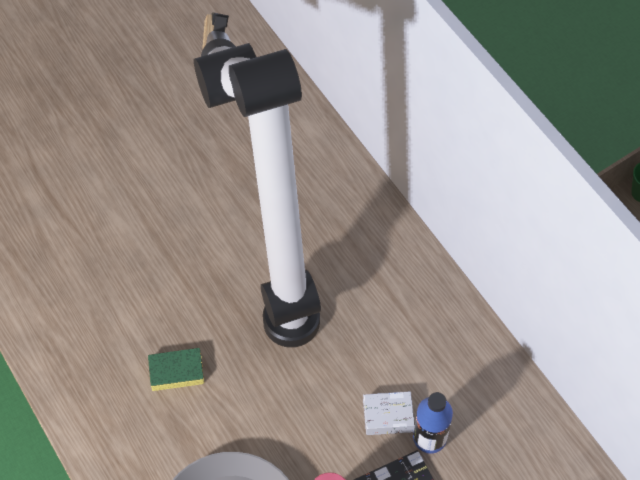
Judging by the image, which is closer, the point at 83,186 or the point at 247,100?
the point at 247,100

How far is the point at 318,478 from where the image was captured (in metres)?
2.000

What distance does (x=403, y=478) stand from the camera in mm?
2125

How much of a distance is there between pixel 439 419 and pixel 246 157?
2.333ft

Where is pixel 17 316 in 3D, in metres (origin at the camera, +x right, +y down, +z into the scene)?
(-0.554, 0.140, 2.299)

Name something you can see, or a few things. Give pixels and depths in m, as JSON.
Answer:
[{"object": "box", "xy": [388, 413], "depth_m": 2.168}]

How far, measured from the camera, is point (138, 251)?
2.371 m

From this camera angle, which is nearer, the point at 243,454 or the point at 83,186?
the point at 243,454

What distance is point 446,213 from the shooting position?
90.08 inches

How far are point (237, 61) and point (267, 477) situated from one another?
717mm

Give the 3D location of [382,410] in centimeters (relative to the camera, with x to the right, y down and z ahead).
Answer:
(10.8, 29.5, 217.1)

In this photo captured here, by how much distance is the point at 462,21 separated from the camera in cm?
384.2

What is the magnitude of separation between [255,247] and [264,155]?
0.507 m

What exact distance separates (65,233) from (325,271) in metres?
0.502

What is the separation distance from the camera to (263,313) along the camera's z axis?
2266 mm

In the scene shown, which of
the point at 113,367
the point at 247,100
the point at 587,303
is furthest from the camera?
the point at 113,367

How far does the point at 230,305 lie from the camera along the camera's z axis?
7.582 ft

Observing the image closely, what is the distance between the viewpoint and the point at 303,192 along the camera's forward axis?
2440mm
